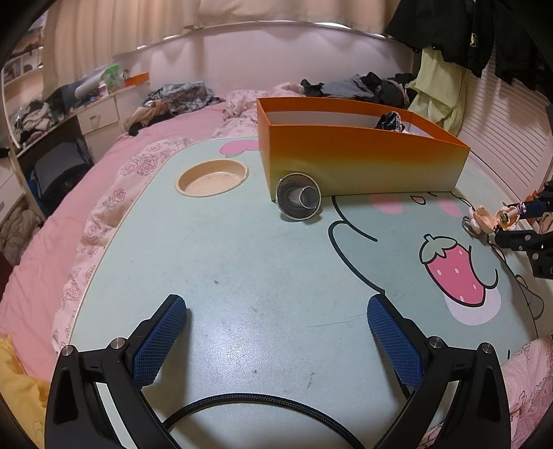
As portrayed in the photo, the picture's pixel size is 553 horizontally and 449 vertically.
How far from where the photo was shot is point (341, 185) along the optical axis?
0.592ft

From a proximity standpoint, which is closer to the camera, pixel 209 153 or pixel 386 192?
pixel 386 192

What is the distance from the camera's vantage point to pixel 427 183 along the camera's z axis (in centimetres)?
19.0

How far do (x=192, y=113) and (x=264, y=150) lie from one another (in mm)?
1229

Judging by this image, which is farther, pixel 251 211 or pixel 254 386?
pixel 251 211

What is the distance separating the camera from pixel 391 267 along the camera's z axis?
0.13 metres

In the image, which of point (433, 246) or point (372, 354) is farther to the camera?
point (433, 246)

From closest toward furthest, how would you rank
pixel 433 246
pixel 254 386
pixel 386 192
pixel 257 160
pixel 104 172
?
pixel 254 386 → pixel 433 246 → pixel 386 192 → pixel 257 160 → pixel 104 172

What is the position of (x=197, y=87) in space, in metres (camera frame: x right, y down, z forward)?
(-0.492, -0.866, 1.088)

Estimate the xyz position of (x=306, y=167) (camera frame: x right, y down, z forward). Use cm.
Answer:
(2.3, -4.4, 16.2)

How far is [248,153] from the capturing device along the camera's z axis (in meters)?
0.26

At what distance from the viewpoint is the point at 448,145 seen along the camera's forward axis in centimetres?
15.3

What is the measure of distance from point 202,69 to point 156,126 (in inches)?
19.69

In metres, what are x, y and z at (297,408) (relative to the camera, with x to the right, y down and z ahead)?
(0.009, 0.083, 0.070)

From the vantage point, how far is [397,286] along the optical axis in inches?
4.67

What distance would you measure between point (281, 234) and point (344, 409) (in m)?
0.12

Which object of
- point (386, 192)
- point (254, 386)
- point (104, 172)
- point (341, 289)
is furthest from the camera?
point (104, 172)

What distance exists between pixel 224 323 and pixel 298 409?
0.196 feet

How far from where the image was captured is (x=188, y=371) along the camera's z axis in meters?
0.08

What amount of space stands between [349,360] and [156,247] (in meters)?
0.15

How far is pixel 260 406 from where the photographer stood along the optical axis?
0.07 meters

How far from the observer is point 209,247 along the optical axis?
0.14m

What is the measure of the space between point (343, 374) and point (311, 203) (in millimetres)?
116
